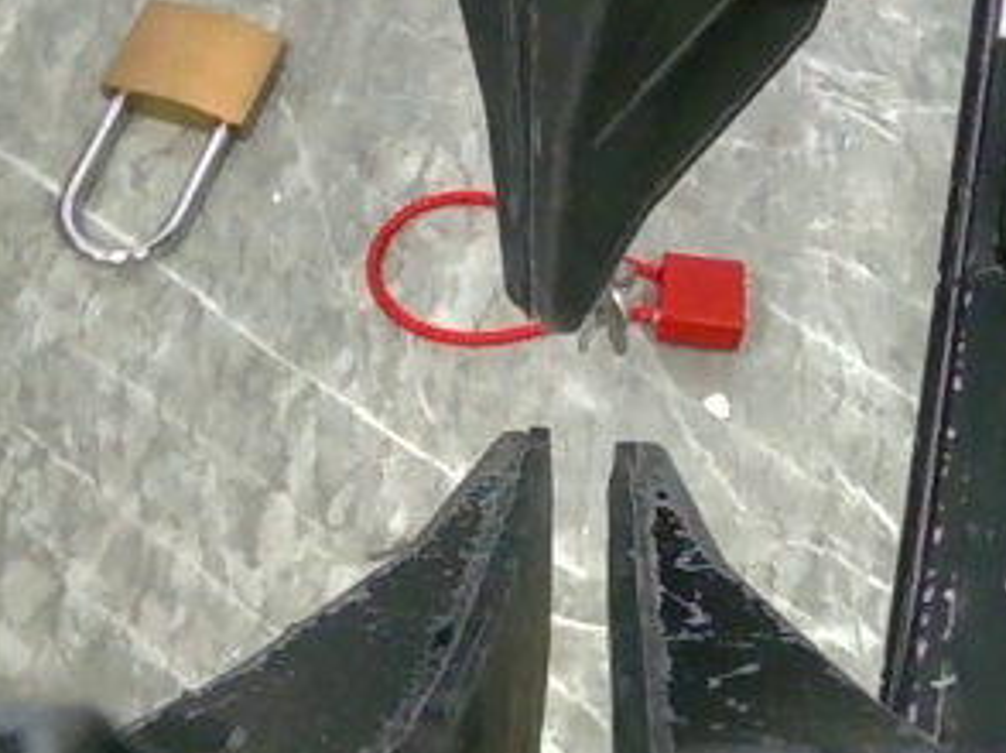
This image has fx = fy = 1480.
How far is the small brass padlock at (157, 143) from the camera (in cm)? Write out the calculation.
Actual size ≈ 11.0 cm
Endpoints: (98, 262), (222, 14)
Size in pixels = √((222 - 98)² + (262 - 14)²) = 277 px
Distance = focal length × actual size / size in pixels = 1480 × 11.0 / 277 = 58.8 cm
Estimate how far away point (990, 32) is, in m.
0.64
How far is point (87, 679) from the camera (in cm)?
46.0
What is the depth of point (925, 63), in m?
0.63
